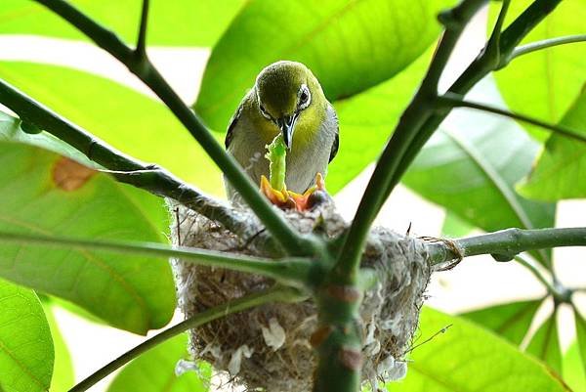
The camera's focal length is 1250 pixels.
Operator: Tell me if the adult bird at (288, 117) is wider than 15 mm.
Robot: Yes
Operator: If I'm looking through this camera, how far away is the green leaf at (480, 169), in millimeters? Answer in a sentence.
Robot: The camera is 288 mm from the green leaf at (480, 169).
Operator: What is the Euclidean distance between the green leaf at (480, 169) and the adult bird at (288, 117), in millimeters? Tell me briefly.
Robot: Roughly 47 mm.
